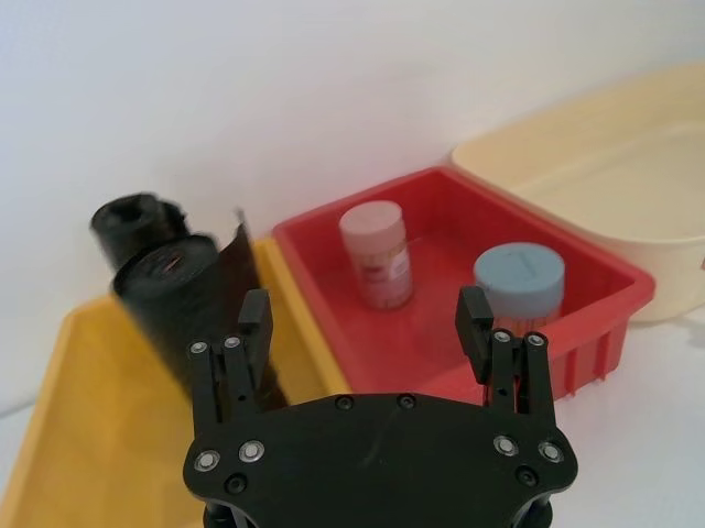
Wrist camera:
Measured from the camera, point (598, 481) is 9 in away.
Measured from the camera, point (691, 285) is 11 in away.
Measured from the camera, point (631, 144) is 22 in away.
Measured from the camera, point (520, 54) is 18 in away.
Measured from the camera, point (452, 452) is 4 in away.
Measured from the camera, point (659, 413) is 10 in away.
